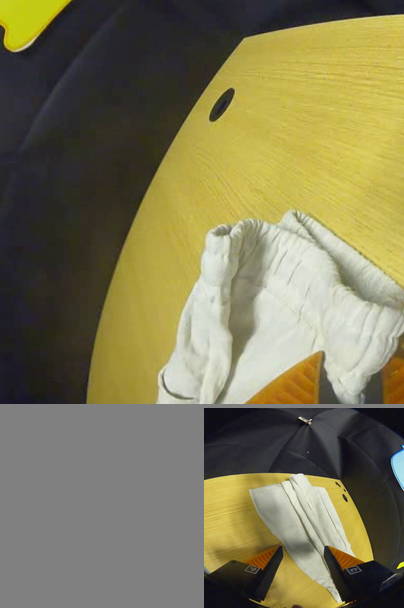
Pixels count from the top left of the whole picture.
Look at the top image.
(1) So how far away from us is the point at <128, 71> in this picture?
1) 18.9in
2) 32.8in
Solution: 1)
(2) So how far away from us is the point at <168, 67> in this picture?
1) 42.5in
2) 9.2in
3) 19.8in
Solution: 3)
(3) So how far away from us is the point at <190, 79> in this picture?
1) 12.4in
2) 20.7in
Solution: 2)
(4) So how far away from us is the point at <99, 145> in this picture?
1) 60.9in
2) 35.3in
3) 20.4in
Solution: 3)
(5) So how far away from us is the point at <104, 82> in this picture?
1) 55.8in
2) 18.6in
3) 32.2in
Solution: 2)
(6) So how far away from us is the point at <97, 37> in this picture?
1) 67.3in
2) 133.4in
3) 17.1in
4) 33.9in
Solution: 3)
